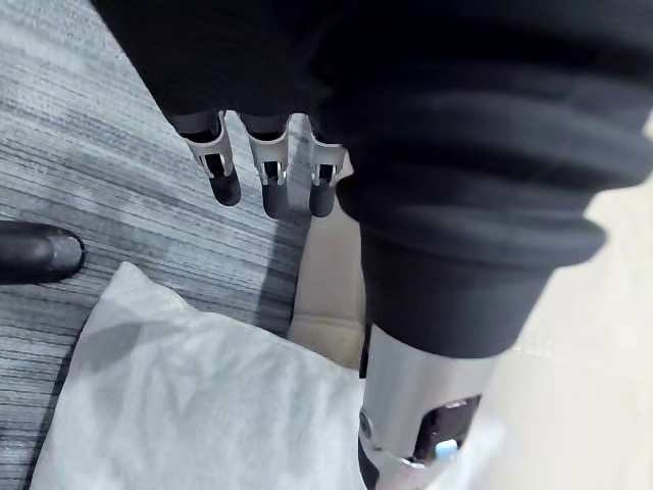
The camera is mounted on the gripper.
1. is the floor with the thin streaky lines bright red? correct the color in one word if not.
gray
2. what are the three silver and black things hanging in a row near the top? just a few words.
robot gripper fingers
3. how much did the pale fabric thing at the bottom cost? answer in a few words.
can't tell from the photo
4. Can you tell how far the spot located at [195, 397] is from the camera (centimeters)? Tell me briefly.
Estimated at 25.8 cm.
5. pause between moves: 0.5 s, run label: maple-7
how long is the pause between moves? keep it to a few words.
0.5 s
